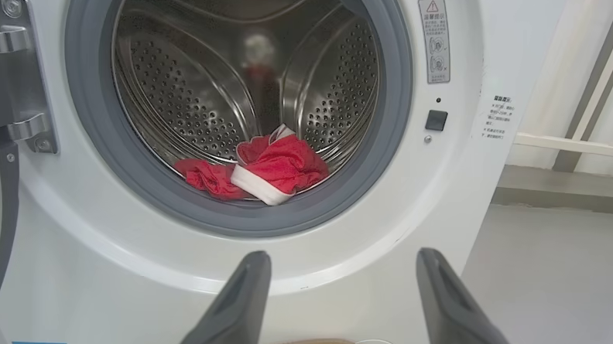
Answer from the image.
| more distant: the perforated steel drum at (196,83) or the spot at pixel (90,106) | The perforated steel drum at (196,83) |
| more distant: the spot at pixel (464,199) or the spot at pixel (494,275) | The spot at pixel (494,275) |
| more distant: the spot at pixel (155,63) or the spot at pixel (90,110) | The spot at pixel (155,63) |
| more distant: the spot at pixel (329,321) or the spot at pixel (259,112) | The spot at pixel (259,112) |
